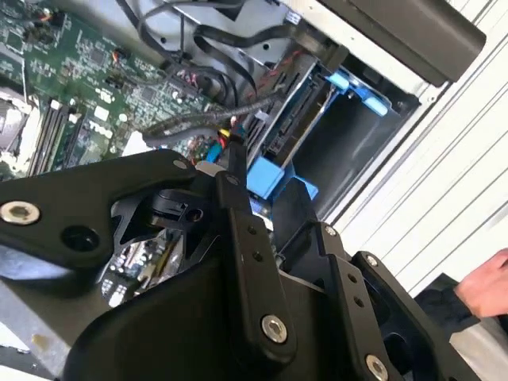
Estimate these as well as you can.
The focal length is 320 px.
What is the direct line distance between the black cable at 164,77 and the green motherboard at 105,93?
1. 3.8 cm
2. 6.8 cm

2

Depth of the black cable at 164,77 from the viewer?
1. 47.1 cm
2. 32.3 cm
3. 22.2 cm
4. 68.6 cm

2

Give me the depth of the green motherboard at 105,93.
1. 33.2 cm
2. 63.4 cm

1

